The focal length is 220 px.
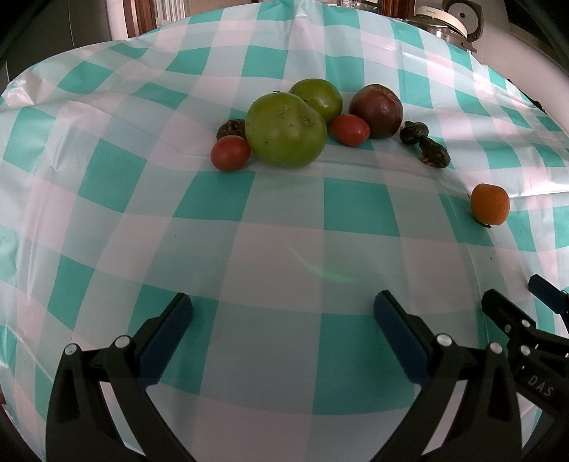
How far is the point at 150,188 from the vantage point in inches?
6.01

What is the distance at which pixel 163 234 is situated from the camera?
0.126 meters

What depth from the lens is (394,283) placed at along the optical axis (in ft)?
0.339

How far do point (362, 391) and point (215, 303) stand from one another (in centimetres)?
8.1

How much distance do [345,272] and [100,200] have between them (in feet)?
0.674

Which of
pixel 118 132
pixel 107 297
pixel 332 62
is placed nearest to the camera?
pixel 107 297

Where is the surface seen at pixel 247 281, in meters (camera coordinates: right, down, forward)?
(-0.017, 0.025, 0.107)

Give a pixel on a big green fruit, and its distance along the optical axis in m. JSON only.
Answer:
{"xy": [285, 130], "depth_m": 0.121}

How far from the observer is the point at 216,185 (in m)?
0.151

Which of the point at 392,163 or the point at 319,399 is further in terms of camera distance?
the point at 392,163

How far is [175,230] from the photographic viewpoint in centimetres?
12.7

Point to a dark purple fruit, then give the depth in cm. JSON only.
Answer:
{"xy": [376, 110], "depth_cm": 16.6}

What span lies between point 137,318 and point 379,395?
12.6 cm

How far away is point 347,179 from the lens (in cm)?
15.3

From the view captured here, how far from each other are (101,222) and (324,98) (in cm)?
21.9

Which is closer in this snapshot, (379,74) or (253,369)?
(253,369)

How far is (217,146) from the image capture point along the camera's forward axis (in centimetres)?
14.6

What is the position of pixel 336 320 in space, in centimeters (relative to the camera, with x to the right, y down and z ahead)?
(2.6, 4.1, 9.4)

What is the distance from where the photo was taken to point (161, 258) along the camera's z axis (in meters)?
0.115

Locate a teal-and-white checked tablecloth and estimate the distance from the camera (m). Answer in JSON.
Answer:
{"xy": [270, 220], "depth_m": 0.130}

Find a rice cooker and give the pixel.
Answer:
(452, 21)
